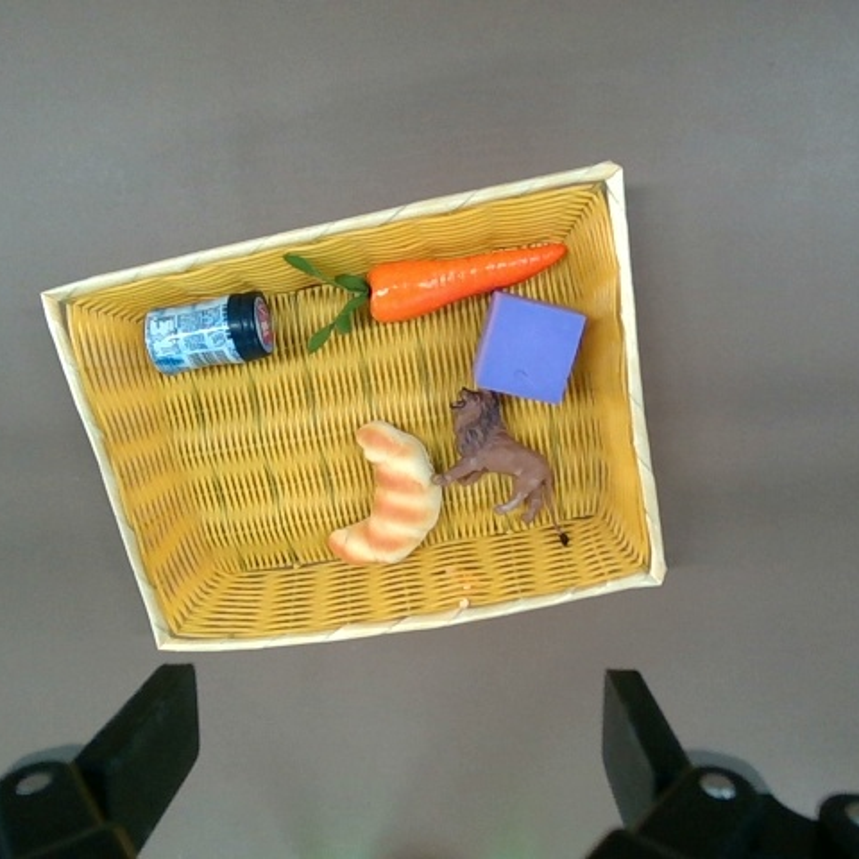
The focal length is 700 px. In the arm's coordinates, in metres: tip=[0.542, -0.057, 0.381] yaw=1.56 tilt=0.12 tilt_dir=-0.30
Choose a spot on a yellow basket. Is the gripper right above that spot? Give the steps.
Yellow basket: pixel (637, 450)
Spot straight below the gripper: (450, 403)
Error right in the picture ≈ 0.123 m
Error up in the picture ≈ -0.021 m
Picture right, in the arm's axes = (cos(yaw), sin(yaw)) = (cos(1.56), sin(1.56)) = (0.011, 1.000)
Picture up, in the arm's axes = (-sin(yaw), cos(yaw)) = (-1.000, 0.011)
Move = error right × picture right + error up × picture up = 0.123 × (0.011, 1.000) + (-0.021) × (-1.000, 0.011) = (0.022, 0.123) m
Goal = tip + move = (0.542, -0.057) + (0.022, 0.123) = (0.564, 0.066) m
Distance to move = √(0.022² + 0.123²) = 0.125 m
Lined up (within 0.02 m)? 0.125 ≥ 0.02, so no
